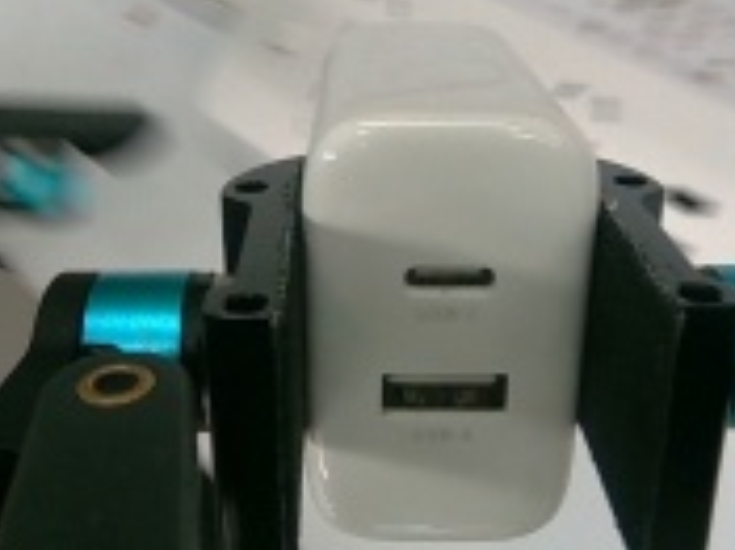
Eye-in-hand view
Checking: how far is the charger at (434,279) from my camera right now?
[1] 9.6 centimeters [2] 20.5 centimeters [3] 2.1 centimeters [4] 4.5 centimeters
1
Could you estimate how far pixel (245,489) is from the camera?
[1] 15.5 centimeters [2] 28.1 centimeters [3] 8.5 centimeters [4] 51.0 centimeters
3
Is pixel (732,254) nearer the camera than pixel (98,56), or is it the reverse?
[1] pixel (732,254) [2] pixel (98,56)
1
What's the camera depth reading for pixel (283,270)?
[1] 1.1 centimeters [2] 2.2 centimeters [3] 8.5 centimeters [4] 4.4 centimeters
3
